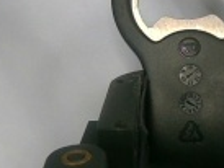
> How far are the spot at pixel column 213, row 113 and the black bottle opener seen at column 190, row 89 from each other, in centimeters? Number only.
0.9
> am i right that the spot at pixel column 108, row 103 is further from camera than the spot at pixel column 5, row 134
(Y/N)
N.
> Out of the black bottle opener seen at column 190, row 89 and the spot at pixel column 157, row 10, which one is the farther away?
spot at pixel column 157, row 10
